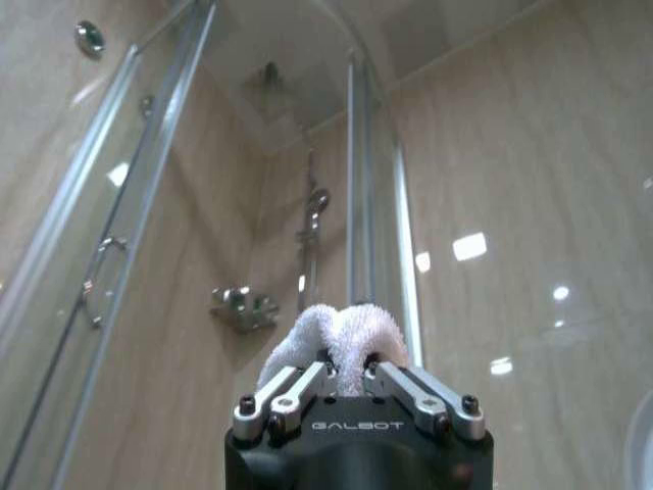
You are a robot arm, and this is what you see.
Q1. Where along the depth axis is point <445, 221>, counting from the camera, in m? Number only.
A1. 1.320

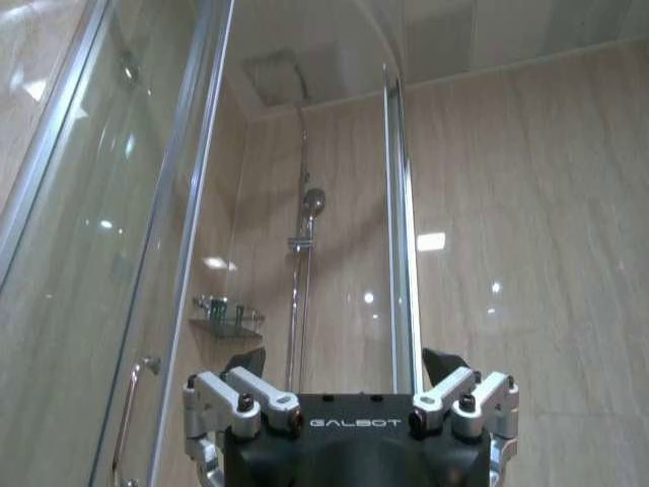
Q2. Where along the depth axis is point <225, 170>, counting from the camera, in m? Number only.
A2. 1.554

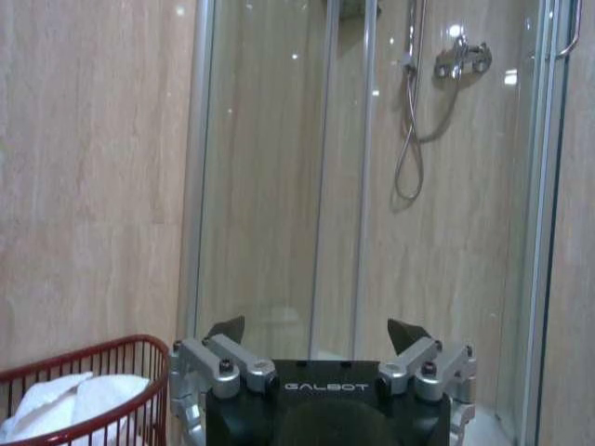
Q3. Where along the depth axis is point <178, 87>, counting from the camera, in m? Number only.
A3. 0.732

